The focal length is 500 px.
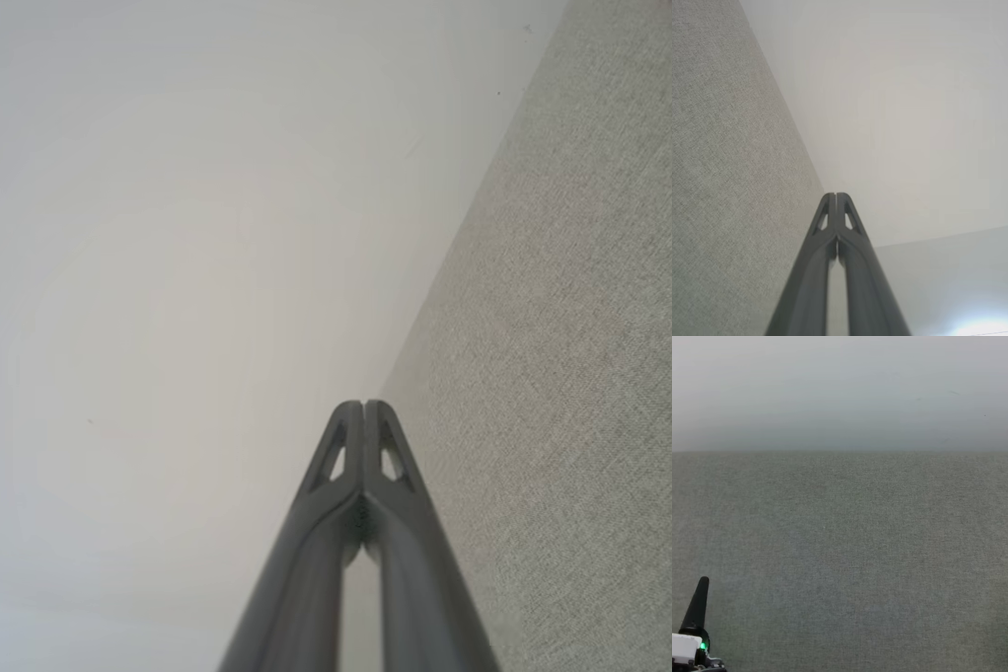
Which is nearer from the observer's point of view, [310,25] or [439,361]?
[439,361]

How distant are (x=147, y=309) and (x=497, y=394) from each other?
0.472m

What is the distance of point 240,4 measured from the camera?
46.3 centimetres

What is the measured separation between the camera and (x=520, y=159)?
1.010ft

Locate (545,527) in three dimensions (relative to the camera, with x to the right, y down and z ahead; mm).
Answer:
(86, 79, 205)

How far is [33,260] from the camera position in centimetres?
55.7

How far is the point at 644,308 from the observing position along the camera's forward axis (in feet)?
0.597

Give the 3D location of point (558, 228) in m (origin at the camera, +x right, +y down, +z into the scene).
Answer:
(0.112, -0.055, 0.247)

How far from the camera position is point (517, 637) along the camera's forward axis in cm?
20.7

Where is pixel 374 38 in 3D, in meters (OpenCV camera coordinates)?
(0.039, -0.299, 0.495)

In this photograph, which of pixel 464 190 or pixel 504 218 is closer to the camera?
pixel 504 218

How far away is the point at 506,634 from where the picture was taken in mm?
213

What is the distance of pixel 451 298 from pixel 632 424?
0.193 m

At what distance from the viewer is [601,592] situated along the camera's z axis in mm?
173

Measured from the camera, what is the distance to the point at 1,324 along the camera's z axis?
59.0cm

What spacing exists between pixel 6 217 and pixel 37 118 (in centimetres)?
11.0

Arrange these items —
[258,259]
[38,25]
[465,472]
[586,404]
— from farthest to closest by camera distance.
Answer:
[258,259]
[38,25]
[465,472]
[586,404]

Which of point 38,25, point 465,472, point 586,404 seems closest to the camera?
point 586,404

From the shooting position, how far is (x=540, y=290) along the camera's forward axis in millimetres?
246

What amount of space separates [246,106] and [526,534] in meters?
0.468

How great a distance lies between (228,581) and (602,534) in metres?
0.848

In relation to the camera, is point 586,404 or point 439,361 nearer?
point 586,404

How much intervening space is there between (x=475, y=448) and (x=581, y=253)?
114 millimetres
